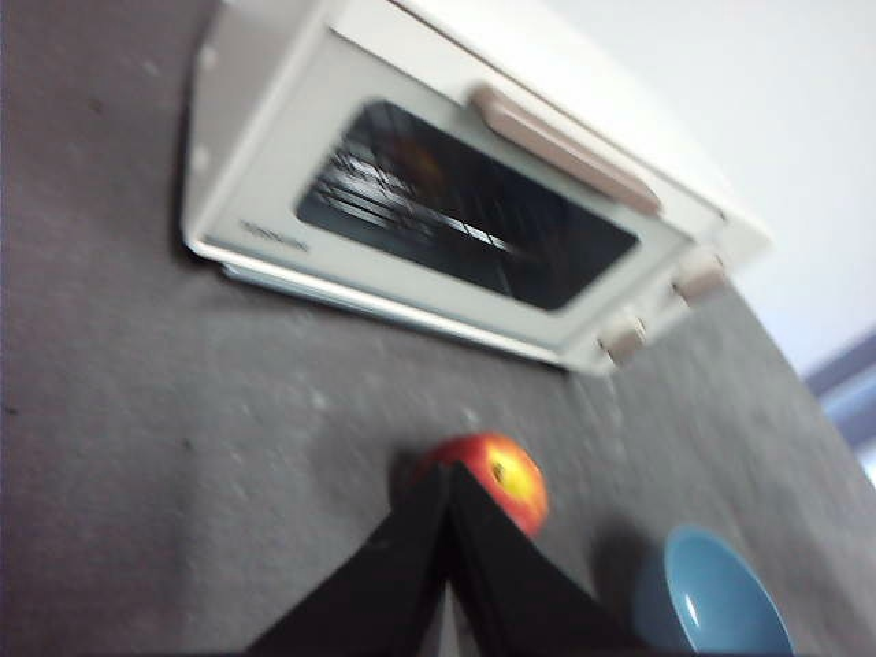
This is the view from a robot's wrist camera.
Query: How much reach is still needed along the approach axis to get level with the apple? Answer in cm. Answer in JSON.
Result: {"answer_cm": 18.2}
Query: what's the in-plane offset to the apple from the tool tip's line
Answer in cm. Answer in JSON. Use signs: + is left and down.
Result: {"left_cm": -2.8, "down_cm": 12.3}
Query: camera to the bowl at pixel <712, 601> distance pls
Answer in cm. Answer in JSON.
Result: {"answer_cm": 45.5}
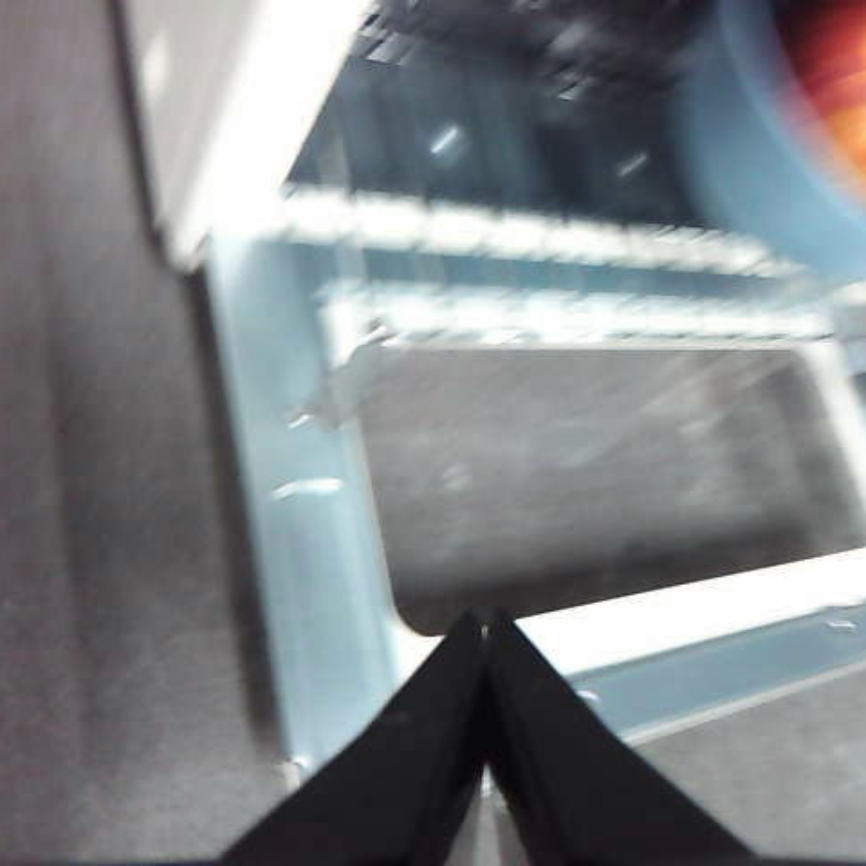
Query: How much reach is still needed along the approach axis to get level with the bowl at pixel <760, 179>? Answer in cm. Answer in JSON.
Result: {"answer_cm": 17.5}
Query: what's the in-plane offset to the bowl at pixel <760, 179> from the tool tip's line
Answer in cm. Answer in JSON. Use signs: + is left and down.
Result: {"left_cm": -8.8, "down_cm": -5.5}
